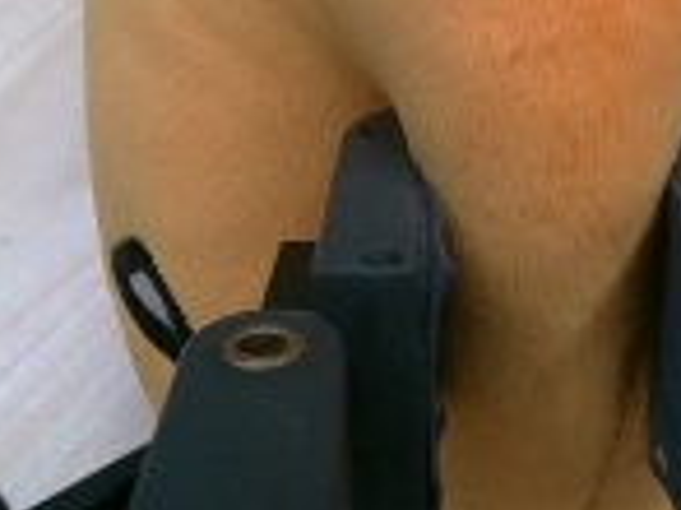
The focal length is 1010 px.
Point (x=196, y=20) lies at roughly 11.0 cm from the camera.
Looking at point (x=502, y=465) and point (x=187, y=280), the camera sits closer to point (x=502, y=465).
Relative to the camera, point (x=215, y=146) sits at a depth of 11.6 cm.
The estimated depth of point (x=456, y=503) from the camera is 10.6 cm.
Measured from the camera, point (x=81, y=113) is 20.5 cm away.
